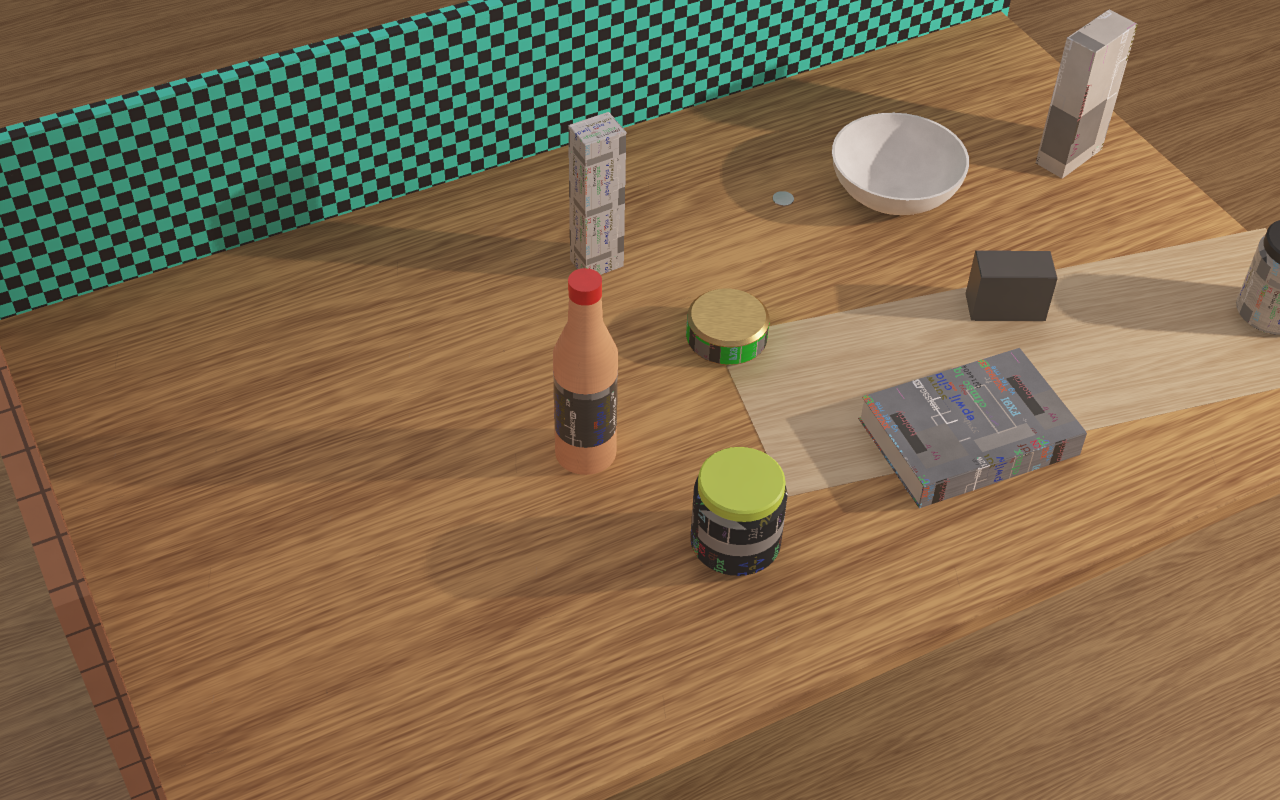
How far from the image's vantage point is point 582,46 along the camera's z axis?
1.874 metres

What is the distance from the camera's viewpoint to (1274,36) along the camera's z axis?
12.335ft

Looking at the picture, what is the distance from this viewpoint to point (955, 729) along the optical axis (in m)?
2.534

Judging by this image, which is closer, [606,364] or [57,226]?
[606,364]

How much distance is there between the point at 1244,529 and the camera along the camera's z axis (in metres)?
2.806

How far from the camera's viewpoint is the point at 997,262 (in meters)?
1.749

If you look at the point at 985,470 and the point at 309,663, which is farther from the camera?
the point at 985,470

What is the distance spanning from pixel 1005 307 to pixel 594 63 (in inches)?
21.12

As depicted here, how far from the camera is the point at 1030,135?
1997mm

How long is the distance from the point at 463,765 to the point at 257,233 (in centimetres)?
70.2

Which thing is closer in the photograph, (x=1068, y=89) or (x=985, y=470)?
(x=985, y=470)

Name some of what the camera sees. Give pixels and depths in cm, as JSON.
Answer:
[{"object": "coin", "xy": [783, 198], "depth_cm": 190.7}, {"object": "can", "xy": [727, 326], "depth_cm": 171.9}]

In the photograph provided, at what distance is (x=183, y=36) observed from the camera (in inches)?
144.56

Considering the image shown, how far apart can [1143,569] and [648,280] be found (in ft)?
4.269

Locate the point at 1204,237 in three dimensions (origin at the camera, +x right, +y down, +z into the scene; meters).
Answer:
(0.632, -0.182, 1.881)

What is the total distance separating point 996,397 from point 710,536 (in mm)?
348

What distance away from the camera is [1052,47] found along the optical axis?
3714 mm

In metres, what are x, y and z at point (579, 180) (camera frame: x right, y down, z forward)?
(-0.062, -0.225, 1.723)
